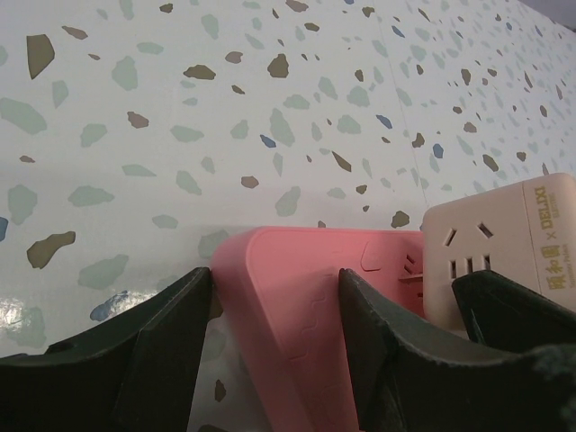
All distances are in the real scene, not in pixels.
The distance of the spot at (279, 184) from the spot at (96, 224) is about ten centimetres.
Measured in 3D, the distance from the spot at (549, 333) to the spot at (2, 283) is nineteen centimetres.
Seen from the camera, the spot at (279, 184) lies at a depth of twenty-one centimetres.
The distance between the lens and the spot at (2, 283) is thirteen centimetres.
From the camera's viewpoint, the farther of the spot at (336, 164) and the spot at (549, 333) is the spot at (336, 164).
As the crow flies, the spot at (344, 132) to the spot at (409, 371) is twenty centimetres.
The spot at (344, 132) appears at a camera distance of twenty-five centimetres.
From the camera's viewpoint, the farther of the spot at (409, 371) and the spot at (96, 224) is the spot at (96, 224).
